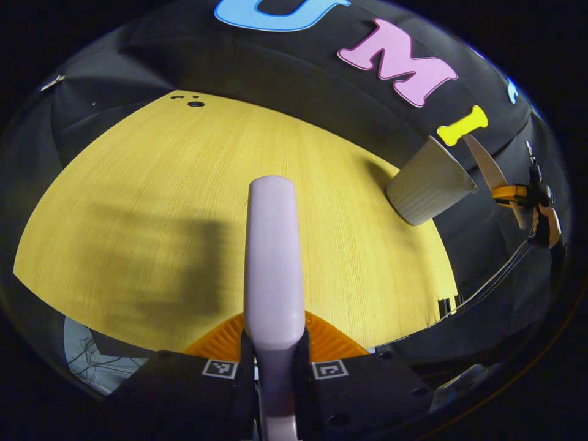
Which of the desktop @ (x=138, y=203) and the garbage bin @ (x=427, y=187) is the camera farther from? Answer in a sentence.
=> I'd go with the garbage bin.
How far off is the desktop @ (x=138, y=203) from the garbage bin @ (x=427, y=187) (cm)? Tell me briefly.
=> Straight line: 62.7 centimeters.
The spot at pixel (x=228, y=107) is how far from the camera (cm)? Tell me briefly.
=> About 49.4 centimeters.
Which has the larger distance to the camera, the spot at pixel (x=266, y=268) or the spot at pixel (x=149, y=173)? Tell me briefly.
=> Farther: the spot at pixel (x=149, y=173)
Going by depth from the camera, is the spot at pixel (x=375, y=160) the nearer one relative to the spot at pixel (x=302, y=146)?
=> no
